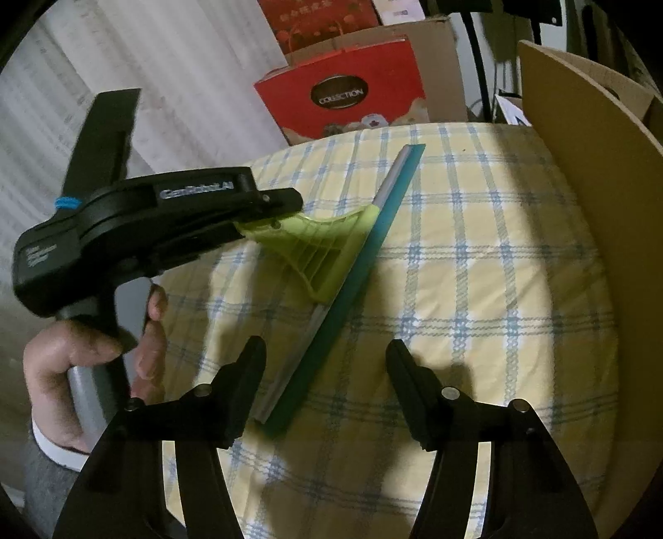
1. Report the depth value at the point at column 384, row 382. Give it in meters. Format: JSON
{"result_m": 0.116}
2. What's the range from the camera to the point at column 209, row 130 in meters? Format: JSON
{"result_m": 0.319}
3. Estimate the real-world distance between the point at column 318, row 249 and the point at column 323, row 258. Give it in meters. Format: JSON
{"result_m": 0.009}
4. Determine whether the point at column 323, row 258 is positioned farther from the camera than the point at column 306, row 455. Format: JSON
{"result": true}
